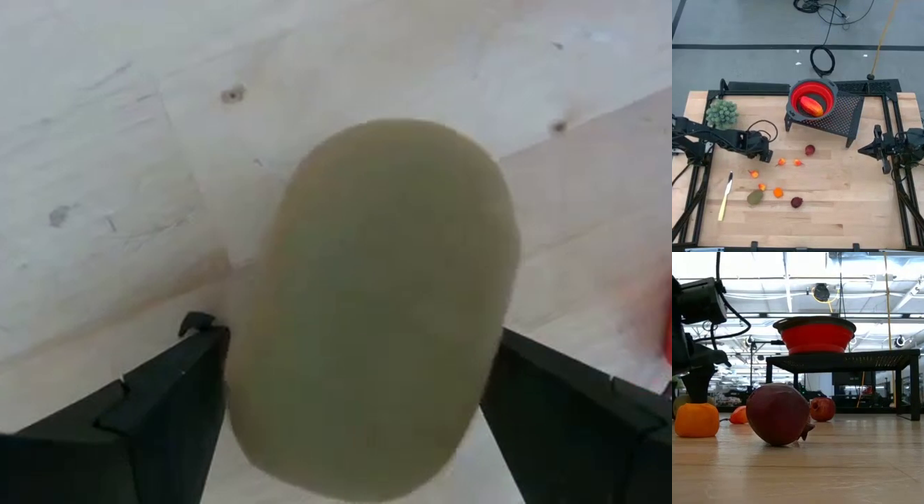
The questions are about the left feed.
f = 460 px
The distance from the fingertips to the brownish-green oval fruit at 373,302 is 32 millimeters.
